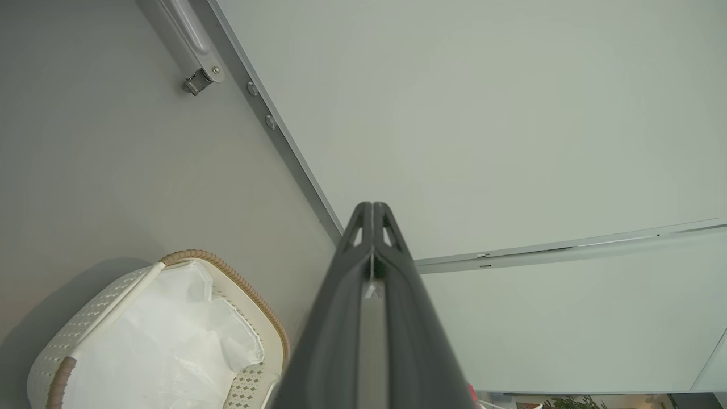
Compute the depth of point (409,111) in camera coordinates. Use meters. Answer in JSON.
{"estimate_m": 0.622}
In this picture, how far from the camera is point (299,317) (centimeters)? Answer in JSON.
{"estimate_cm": 70.9}
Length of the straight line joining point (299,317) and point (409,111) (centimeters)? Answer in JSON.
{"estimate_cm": 57.8}
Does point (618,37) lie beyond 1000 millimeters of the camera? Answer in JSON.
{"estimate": false}
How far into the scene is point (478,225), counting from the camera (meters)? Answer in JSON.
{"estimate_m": 0.753}
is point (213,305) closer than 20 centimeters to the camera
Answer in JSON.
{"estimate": false}
